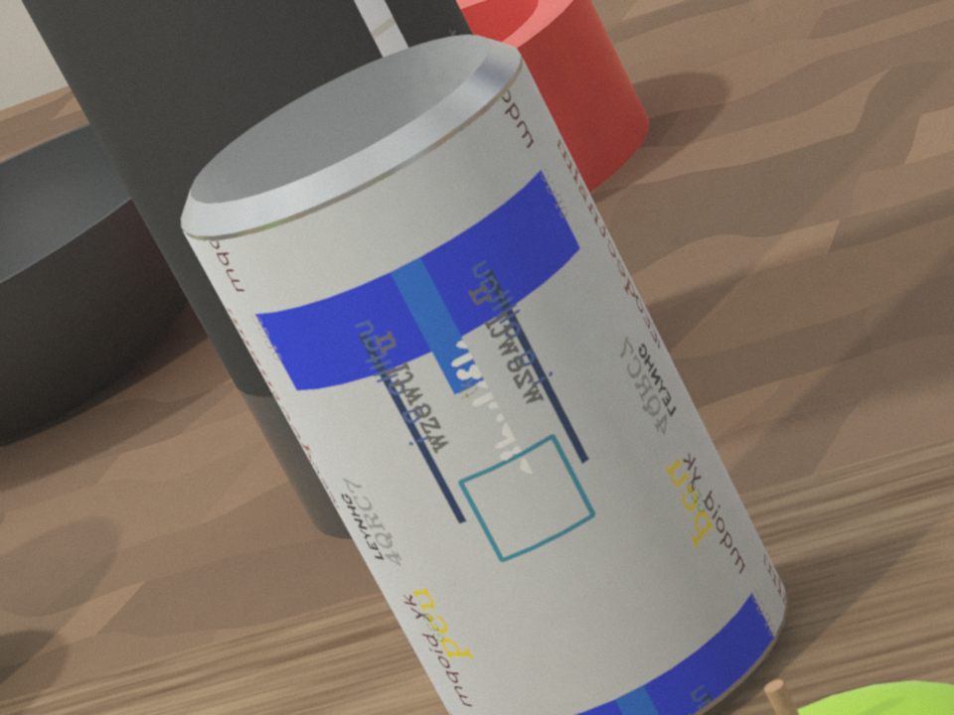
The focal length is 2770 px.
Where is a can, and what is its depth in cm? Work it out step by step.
Position in the image: (487, 392)
Opposite edges: (327, 494), (657, 331)
Span in pixels = sqrt((657 - 327)^2 + (494 - 331)^2) = 368 px
Real span: about 6.5 cm
Distance from the camera = focal length * real span / span in pixels = 2770 * 6.5 / 368 = 48.9 cm
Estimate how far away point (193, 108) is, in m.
0.60
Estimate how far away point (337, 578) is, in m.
0.63
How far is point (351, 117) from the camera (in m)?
0.47
